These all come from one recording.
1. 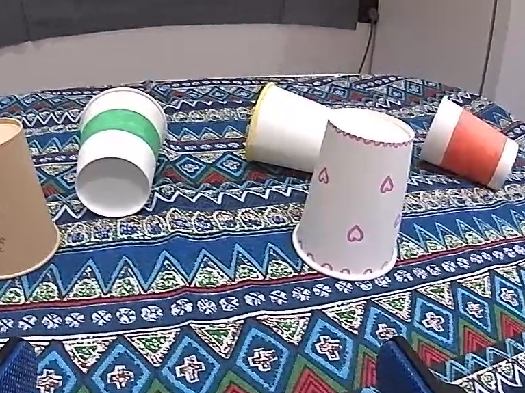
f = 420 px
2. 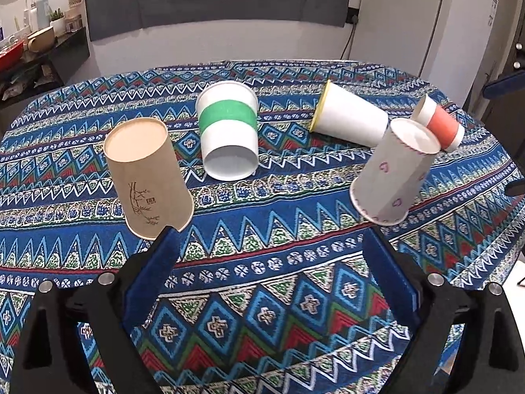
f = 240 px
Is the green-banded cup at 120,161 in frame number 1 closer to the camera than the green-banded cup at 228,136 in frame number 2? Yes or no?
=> no
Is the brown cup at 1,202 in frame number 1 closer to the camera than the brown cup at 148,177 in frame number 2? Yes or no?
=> no
